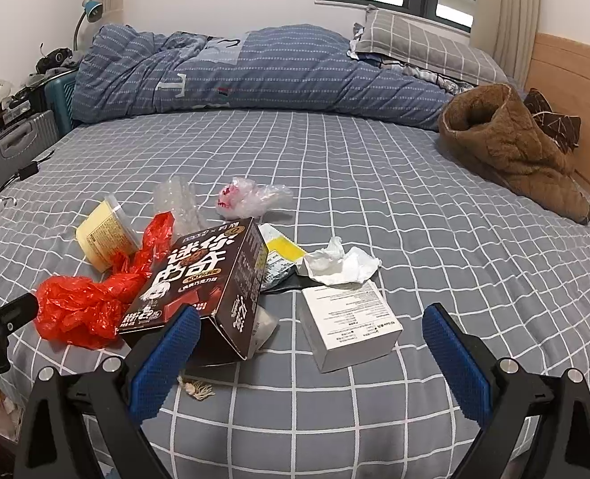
point-to-point distance point (x=203, y=165)–the white rectangular box at (x=352, y=324): 0.448 meters
point (x=309, y=184) depth: 0.470 meters
the crumpled white tissue at (x=338, y=262) ↔ point (x=309, y=184) distance: 0.239 meters
